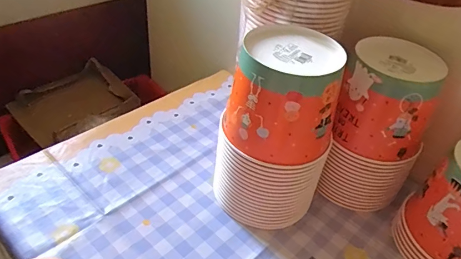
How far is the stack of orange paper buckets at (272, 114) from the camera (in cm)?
56.3
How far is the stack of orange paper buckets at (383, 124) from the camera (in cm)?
61.8
